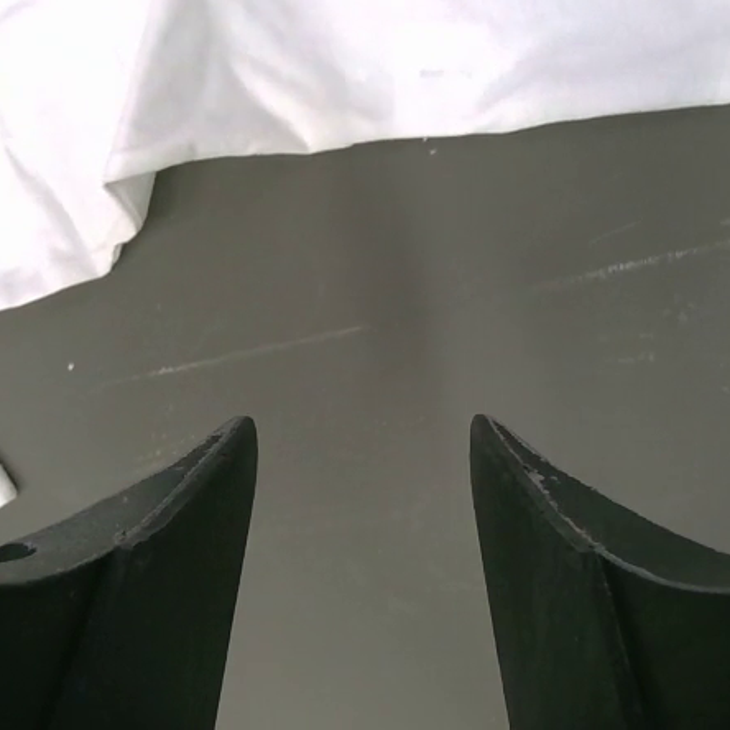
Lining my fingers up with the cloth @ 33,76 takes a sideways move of 126 millimetres left.
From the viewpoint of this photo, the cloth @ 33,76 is 242 millimetres away.
